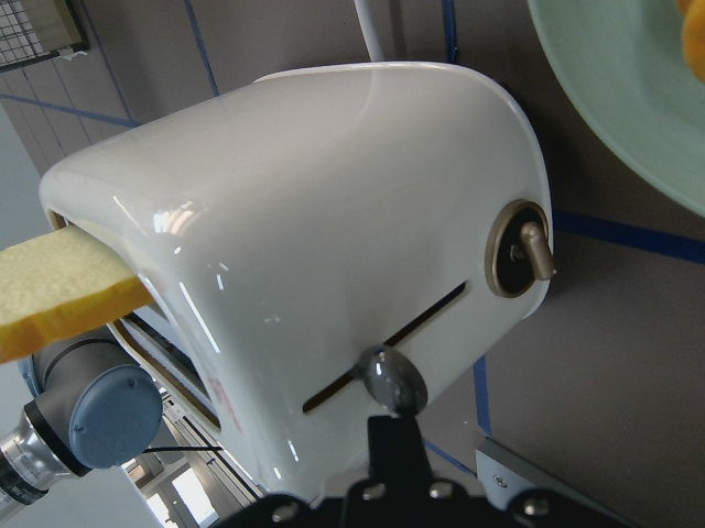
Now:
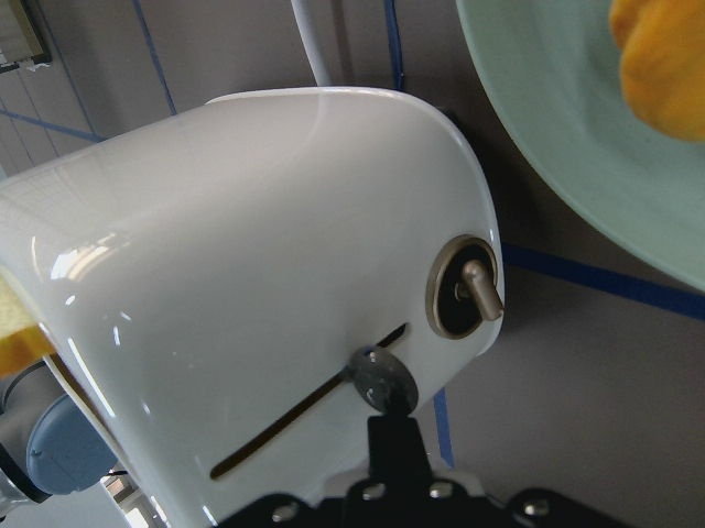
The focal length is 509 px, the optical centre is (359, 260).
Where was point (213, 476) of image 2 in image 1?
[305, 410]
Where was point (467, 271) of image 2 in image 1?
[525, 232]
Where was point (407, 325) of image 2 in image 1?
[467, 282]
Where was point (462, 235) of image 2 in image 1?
[517, 200]
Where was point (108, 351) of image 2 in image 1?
[213, 294]
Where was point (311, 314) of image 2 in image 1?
[385, 266]
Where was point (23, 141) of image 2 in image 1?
[55, 130]
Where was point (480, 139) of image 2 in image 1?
[532, 108]
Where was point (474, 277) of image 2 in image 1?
[531, 238]
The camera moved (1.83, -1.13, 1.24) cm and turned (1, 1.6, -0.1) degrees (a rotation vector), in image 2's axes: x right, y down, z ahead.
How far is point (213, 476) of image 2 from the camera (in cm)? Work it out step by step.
In image 1: (305, 410)
Lens distortion: small
Corrected for the turn = (305, 410) rotated by (-1, -1.6, 0.1) degrees = (290, 420)
Disparity in x = 290 - 213 = 77 px
Pixels from centre = 290 - 359 = -69 px
Depth = (focal length · move right - pixels from centre · move ahead) / disparity = (509 · 1.83 - (-69) · 1.24) / 77 = (931.47 - (-85.56)) / 77 = 1017.03 / 77 = 13.2 cm
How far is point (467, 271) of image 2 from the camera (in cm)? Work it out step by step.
In image 1: (525, 232)
Lens distortion: small
Corrected for the turn = (525, 232) rotated by (-1, -1.6, 0.1) degrees = (509, 241)
Disparity in x = 509 - 467 = 42 px
Pixels from centre = 509 - 359 = 150 px
Depth = (focal length · move right - pixels from centre · move ahead) / disparity = (509 · 1.83 - 150 · 1.24) / 42 = (931.47 - 186) / 42 = 745.47 / 42 = 17.7 cm
